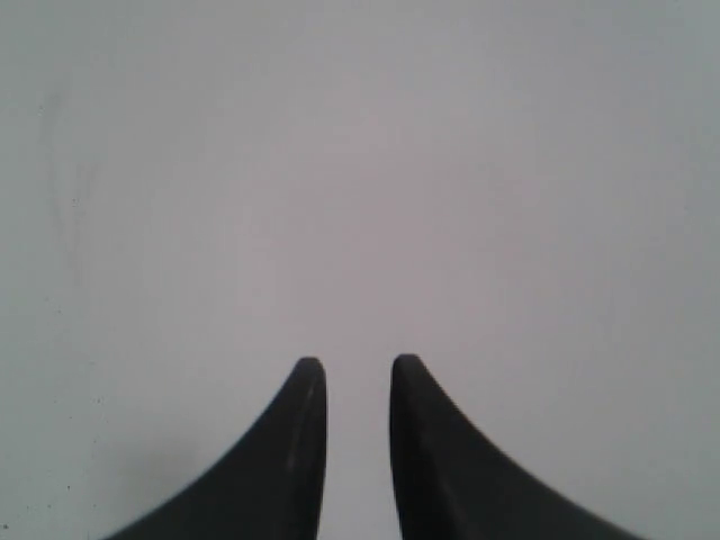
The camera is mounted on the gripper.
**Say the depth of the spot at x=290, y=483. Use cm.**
7.5 cm

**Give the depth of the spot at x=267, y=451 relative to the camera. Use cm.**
8.0 cm

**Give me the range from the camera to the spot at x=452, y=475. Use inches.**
2.9 in

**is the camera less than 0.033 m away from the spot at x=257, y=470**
no

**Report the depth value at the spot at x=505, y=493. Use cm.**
6.9 cm

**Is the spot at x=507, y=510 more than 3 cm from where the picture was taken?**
yes

